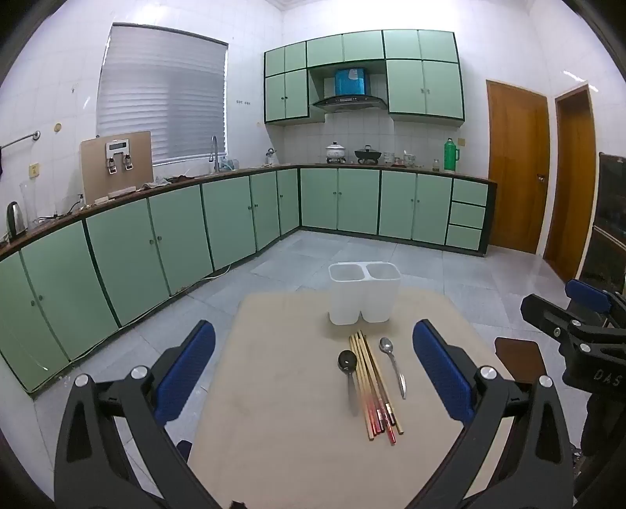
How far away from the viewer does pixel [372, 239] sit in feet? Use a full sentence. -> The distance from the camera to pixel [372, 239] comes out to 8.4 feet.
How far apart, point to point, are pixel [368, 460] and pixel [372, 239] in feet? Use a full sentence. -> Between pixel [368, 460] and pixel [372, 239], the distance is 8.0 feet.
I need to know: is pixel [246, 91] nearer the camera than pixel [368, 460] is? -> No.
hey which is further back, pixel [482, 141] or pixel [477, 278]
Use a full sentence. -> In terms of distance to the camera, between pixel [482, 141] and pixel [477, 278] the larger belongs to pixel [482, 141].
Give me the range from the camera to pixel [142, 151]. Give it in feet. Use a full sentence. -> The image puts pixel [142, 151] at a depth of 3.9 feet.
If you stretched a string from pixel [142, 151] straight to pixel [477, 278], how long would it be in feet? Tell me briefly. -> Straight-line distance, pixel [142, 151] to pixel [477, 278]: 8.8 feet.
